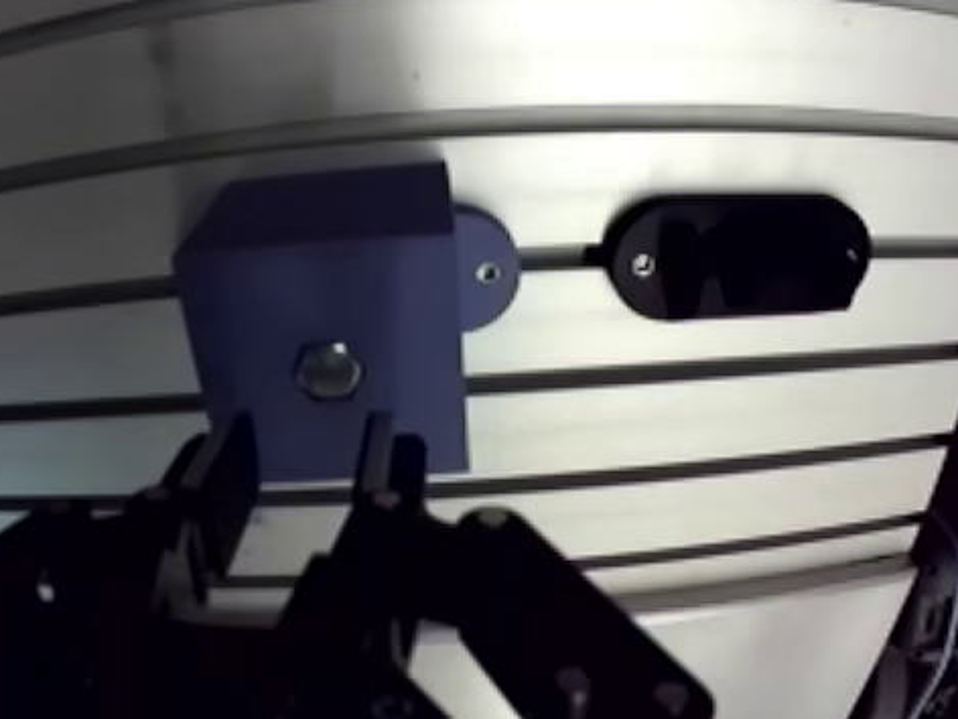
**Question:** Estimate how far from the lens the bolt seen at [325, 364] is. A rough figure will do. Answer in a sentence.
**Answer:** That's 208 mm.

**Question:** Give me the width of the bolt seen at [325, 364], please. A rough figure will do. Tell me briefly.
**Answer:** 18 mm, roughly.

